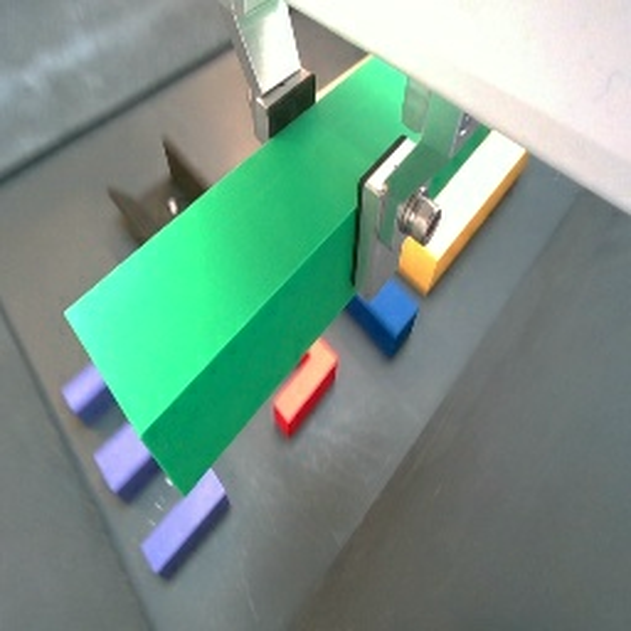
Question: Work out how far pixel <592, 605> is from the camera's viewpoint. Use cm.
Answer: Looks like 22.5 centimetres.

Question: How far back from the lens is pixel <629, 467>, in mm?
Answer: About 259 millimetres from the camera.

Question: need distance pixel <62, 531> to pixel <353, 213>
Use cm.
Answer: Around 32.1 centimetres.

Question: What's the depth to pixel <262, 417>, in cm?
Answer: Its depth is about 37.6 centimetres.

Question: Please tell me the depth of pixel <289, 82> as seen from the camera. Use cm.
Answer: About 12.8 centimetres from the camera.

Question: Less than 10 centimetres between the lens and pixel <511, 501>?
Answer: No.

